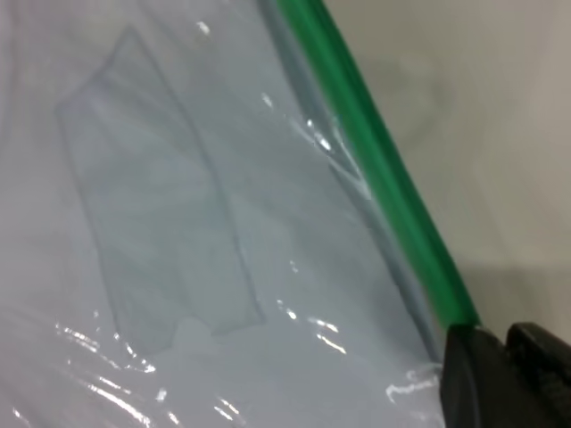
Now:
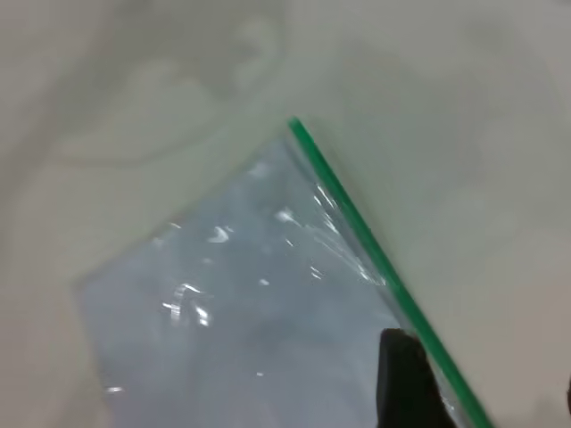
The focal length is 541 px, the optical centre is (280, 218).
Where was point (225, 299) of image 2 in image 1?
[93, 140]
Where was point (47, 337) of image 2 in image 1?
out of view
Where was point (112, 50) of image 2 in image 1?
out of view
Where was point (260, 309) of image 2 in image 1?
[159, 167]
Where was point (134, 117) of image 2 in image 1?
out of view
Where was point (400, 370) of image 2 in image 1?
on the gripper
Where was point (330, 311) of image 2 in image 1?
[296, 183]
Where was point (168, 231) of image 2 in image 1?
out of view
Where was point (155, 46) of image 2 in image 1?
out of view
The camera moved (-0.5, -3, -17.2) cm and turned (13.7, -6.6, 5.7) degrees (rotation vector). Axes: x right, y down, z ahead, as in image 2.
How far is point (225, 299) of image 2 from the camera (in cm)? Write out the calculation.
Match in image 1: (93, 140)
Lens distortion: small
Without the rotation = (93, 140) rotated by (-13.7, 6.6, -5.7) degrees = (161, 286)
Disparity in x = 161 - 225 = -64 px
Pixels from centre = 161 - 280 = -119 px
Depth = (focal length * move right - pixels from centre * move ahead) / disparity = (541 * (-0.5) - (-119) * (-17.2)) / (-64) = (-270.5 - 2046.8) / (-64) = -2317.3 / (-64) = 36.2 cm
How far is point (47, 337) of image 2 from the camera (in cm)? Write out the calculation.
Match in image 1: out of view, so can't triangulate
Estimated depth ≈ 40.3 cm
